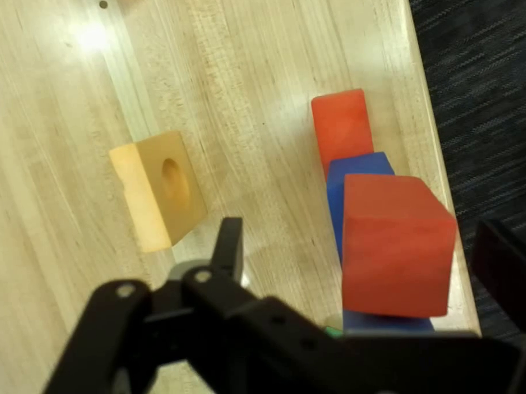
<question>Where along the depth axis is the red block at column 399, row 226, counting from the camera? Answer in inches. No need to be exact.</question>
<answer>6 in.</answer>
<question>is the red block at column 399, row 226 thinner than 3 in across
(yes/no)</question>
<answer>Yes.</answer>
